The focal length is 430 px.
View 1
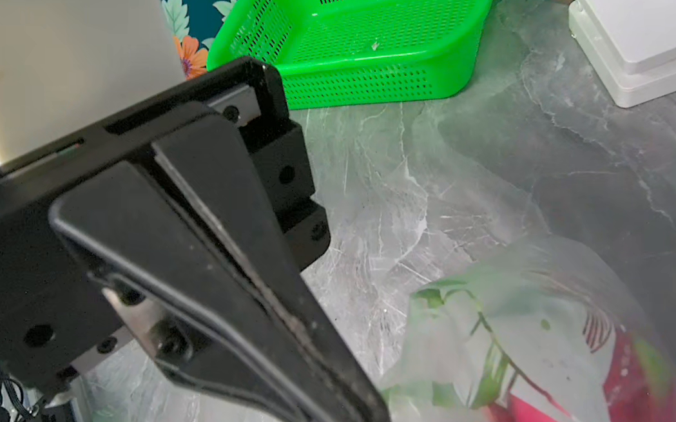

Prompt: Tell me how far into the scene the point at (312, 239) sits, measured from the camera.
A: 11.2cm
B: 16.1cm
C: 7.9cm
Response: B: 16.1cm

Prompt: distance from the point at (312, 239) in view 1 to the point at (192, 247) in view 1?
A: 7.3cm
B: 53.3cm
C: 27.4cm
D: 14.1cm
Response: A: 7.3cm

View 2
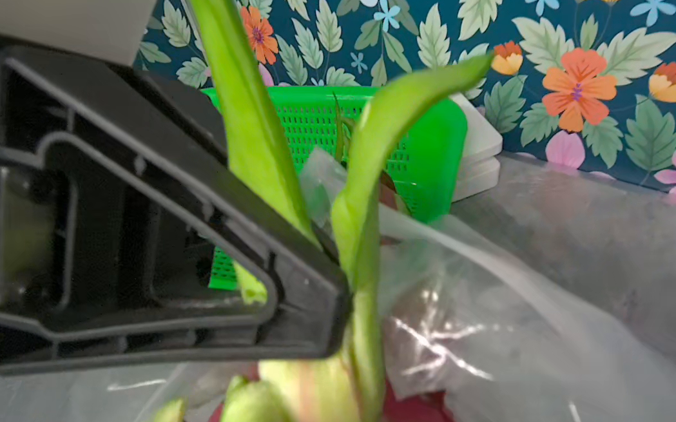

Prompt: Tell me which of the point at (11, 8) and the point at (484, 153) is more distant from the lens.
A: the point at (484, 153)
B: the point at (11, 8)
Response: A: the point at (484, 153)

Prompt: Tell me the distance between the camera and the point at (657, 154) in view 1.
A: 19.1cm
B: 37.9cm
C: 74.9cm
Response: B: 37.9cm

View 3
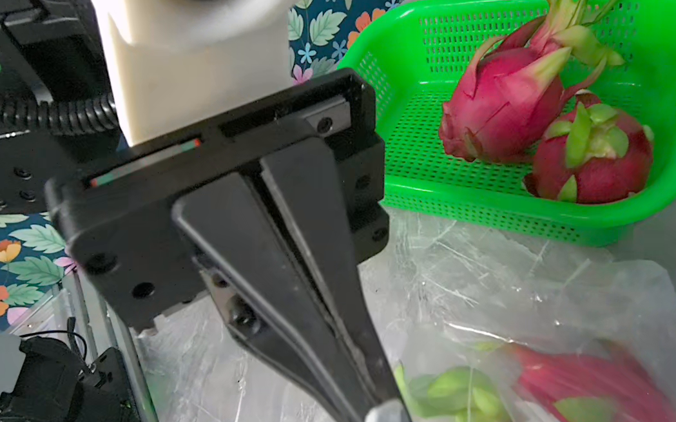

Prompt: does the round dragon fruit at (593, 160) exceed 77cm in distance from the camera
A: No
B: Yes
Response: A: No

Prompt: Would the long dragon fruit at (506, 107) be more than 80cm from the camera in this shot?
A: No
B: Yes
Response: A: No

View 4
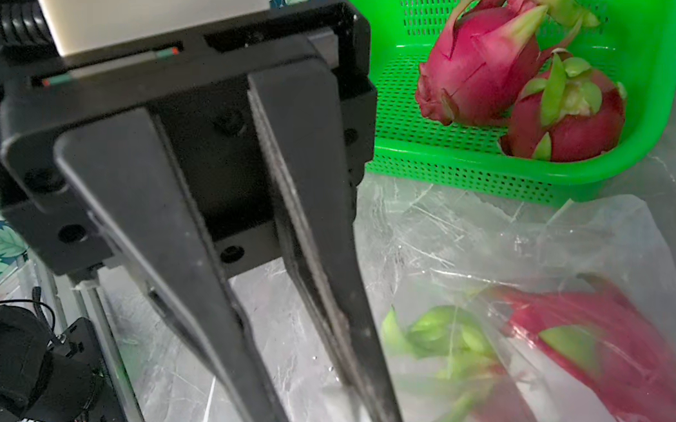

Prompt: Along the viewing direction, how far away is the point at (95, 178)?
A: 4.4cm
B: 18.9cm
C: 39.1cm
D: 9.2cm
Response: D: 9.2cm

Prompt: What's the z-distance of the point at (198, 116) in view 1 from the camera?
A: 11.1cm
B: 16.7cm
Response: A: 11.1cm

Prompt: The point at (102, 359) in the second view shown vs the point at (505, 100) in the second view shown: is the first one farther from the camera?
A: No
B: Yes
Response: A: No

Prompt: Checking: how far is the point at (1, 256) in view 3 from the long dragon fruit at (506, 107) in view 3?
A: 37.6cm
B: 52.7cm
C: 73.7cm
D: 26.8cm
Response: C: 73.7cm

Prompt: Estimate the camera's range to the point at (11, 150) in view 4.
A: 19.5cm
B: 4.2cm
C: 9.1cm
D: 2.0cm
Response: C: 9.1cm

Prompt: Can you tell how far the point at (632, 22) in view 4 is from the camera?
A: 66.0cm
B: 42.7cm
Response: B: 42.7cm

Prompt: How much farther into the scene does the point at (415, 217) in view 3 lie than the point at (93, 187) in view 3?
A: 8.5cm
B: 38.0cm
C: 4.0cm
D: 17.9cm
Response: B: 38.0cm

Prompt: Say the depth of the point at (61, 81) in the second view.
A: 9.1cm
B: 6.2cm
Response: A: 9.1cm

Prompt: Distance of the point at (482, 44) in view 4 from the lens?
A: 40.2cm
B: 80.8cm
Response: A: 40.2cm

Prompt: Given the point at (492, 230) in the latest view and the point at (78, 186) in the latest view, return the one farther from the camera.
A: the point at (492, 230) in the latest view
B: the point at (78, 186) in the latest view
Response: A: the point at (492, 230) in the latest view

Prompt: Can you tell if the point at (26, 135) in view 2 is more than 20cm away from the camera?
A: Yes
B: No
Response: B: No

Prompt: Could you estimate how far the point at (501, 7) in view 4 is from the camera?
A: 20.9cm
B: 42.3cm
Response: B: 42.3cm

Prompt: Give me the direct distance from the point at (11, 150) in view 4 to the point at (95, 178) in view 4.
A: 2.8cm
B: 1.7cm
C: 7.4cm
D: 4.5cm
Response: B: 1.7cm

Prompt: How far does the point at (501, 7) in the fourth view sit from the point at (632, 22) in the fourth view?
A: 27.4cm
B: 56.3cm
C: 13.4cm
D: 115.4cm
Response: C: 13.4cm

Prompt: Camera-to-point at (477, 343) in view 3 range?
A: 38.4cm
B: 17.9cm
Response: A: 38.4cm

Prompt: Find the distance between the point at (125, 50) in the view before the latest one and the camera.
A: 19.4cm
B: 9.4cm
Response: B: 9.4cm

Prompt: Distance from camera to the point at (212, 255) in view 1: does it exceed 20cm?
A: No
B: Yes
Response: A: No

